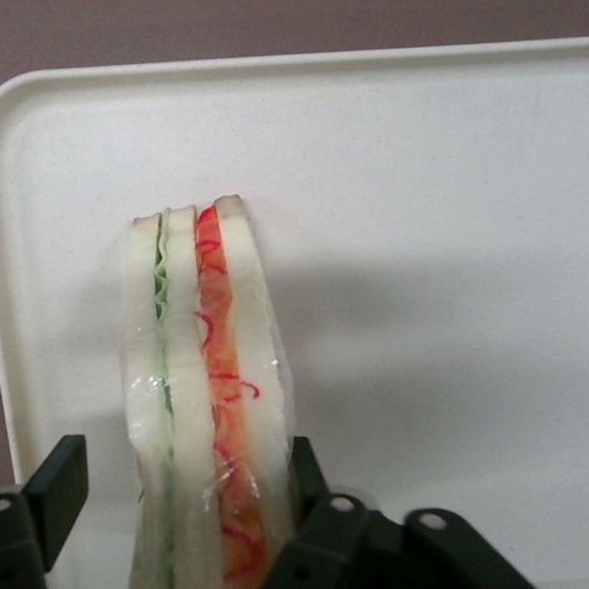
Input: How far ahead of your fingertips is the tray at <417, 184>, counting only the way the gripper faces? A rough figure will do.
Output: That'd be 5 centimeters.
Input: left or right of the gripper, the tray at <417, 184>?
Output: I'd say right.
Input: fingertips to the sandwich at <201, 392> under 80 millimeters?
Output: yes
